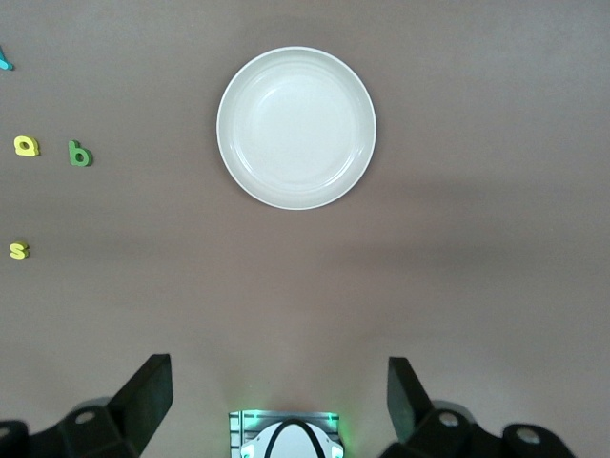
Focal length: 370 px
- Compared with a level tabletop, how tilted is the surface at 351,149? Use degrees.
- Around 21°.
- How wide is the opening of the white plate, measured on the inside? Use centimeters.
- Around 18.7 centimeters.
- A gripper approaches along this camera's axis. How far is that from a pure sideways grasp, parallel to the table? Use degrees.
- Around 70°.
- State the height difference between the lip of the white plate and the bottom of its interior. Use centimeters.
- Around 1.7 centimeters.
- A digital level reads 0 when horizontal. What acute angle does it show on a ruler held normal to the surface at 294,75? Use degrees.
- Around 81°.
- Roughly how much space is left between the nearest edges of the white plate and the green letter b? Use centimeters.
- Around 17.3 centimeters.
